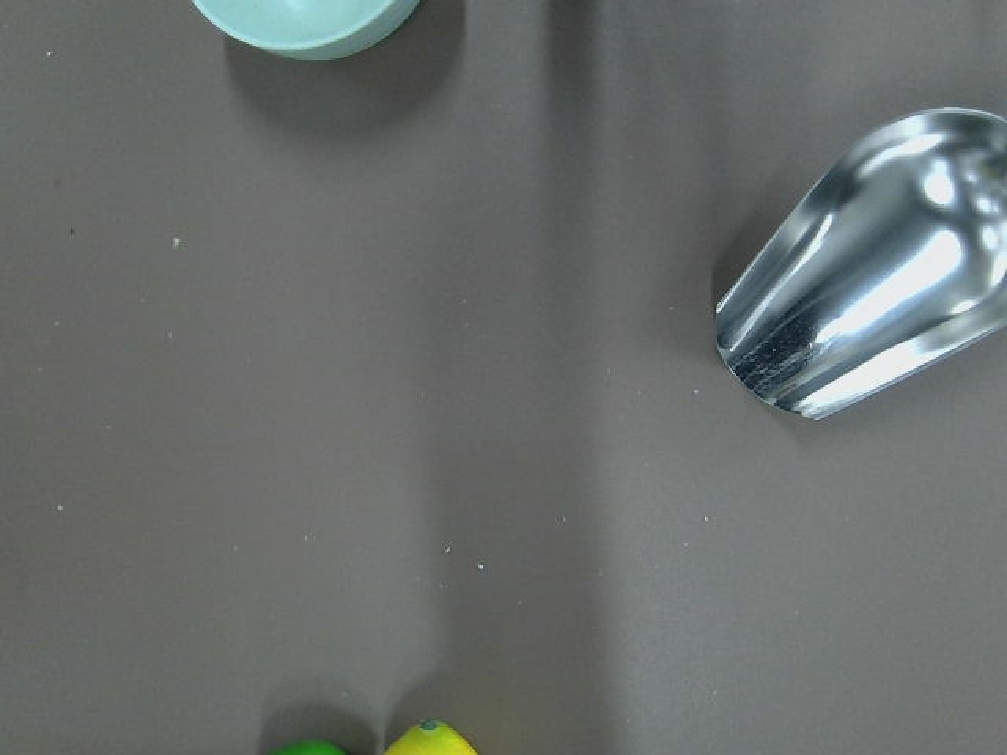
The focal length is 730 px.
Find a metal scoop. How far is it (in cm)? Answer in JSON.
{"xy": [878, 279], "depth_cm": 32.0}
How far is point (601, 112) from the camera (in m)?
0.363
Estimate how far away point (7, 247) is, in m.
0.430
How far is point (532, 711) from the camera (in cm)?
38.0
